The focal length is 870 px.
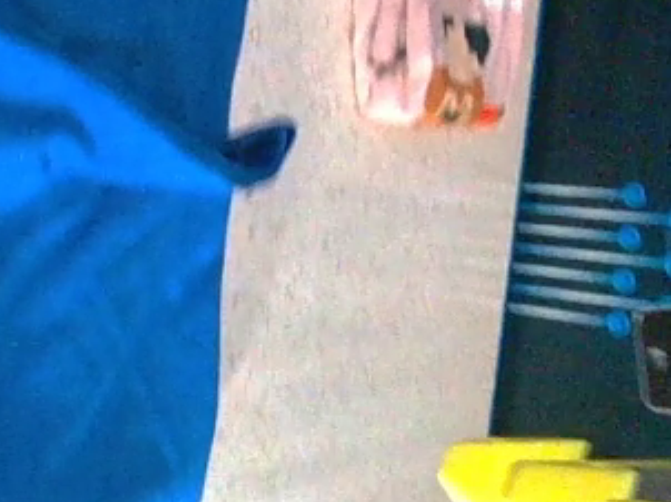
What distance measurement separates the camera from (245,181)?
13.15 inches

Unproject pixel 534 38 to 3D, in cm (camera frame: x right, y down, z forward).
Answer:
(17.4, -18.8, 77.9)

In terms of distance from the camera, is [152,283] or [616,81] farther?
[616,81]

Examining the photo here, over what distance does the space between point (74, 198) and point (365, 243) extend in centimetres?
25.7

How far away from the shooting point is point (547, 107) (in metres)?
0.807

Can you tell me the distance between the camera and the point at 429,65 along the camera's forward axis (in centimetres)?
51.4

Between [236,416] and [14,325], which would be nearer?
[14,325]

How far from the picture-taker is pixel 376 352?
1.899 feet

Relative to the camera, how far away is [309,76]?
0.474 m

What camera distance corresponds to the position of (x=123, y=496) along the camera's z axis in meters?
0.344

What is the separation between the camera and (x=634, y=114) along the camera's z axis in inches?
30.22

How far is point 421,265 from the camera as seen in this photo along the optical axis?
24.62 inches

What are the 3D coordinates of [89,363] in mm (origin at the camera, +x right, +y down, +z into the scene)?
(-96, 44, 333)

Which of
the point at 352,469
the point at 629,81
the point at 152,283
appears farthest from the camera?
the point at 629,81

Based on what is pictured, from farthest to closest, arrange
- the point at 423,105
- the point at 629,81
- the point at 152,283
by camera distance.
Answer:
1. the point at 629,81
2. the point at 423,105
3. the point at 152,283

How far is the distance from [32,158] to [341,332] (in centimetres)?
28.0

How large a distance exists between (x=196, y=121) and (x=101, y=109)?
3.78 inches

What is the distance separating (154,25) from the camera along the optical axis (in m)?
0.354

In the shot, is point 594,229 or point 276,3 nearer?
point 276,3

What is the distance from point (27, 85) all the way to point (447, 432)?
1.656 ft

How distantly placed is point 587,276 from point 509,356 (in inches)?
3.94

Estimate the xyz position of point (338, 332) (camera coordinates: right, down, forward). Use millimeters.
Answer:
(1, 49, 535)

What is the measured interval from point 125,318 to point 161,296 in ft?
0.065
